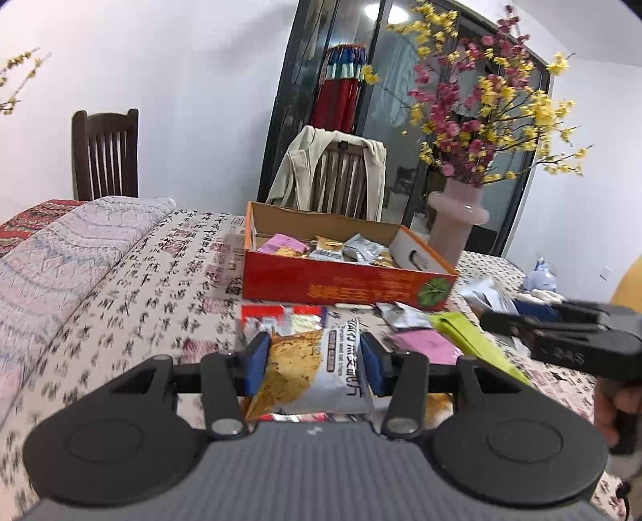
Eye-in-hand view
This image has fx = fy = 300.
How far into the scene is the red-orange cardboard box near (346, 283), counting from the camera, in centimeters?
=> About 39.3 centimeters from the camera.
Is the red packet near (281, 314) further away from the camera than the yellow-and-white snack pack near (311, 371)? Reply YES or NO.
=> YES
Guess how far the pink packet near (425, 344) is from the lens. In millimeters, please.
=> It's 320 millimeters away.
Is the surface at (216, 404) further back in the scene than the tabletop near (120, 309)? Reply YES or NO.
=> NO
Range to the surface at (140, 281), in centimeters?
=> 35.5 centimeters or so.
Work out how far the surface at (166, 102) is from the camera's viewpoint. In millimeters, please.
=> Estimated at 1210 millimeters.
